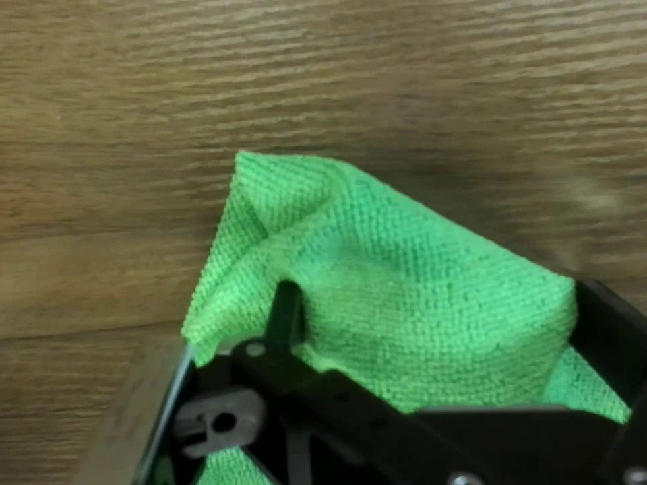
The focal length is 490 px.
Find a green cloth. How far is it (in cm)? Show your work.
Pixel: (439, 315)
Edges: (212, 250), (570, 332)
Size in pixels = sqrt((570 - 212)**2 + (332 - 250)**2) = 367 px
Actual size ~ 11.2 cm
Distance from the camera = focal length * actual size / size in pixels = 490 * 11.2 / 367 = 15.0 cm
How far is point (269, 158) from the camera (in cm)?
14.6
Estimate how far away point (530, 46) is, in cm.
13.9
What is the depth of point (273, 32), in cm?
14.1
